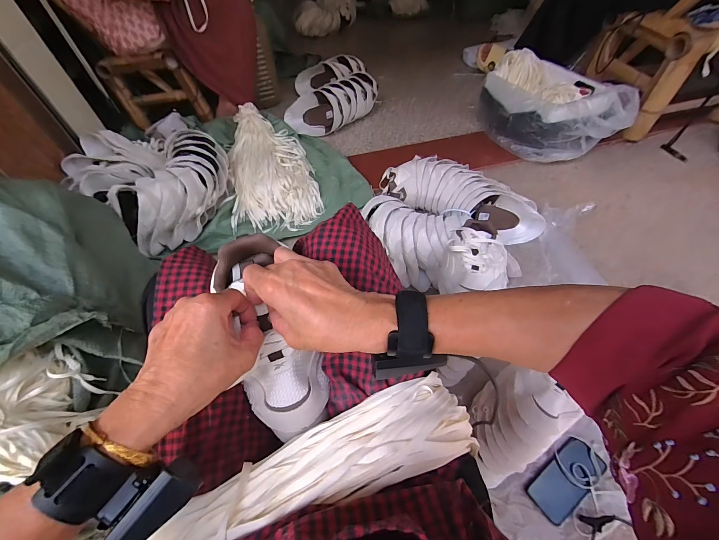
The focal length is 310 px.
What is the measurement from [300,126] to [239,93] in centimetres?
23.7

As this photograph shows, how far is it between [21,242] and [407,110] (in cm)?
126.0

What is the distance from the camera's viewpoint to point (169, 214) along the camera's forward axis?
0.820m

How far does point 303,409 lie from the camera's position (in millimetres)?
328

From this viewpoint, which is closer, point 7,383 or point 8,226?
point 7,383

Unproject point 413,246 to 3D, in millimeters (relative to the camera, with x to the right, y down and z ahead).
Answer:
(136, -59, 786)

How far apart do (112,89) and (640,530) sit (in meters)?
1.630

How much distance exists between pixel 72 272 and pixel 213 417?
438mm

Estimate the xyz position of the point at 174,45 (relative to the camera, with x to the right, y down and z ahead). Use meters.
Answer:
(-0.624, -0.756, 1.050)

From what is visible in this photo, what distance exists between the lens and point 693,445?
0.159 m

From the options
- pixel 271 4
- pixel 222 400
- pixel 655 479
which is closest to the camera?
pixel 655 479

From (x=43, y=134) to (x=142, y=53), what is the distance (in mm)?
433

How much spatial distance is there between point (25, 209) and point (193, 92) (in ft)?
2.668

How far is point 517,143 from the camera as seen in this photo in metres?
1.026

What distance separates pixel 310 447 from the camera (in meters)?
0.306

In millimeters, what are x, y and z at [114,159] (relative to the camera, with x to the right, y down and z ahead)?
(-752, -340, 955)

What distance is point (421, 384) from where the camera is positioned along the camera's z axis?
33.5cm

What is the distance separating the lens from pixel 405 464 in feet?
0.926

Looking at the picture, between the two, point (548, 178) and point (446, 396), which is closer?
point (446, 396)

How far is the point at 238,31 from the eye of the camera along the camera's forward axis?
1013 mm

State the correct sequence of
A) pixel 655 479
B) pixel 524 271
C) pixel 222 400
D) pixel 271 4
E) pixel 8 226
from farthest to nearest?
pixel 271 4, pixel 524 271, pixel 8 226, pixel 222 400, pixel 655 479

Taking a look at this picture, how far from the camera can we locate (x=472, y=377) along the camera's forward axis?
0.702 meters

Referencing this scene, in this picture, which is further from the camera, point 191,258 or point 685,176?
point 685,176
